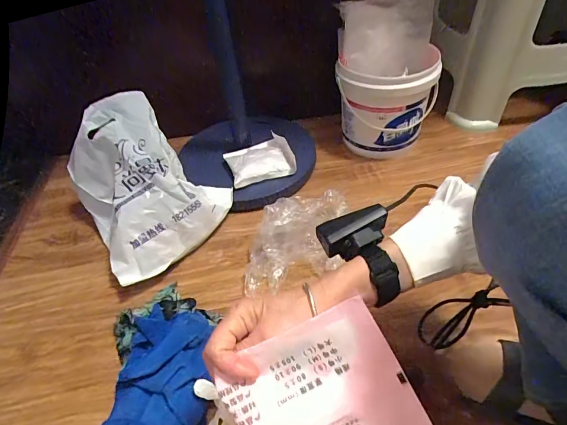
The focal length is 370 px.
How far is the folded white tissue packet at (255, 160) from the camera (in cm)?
76.1
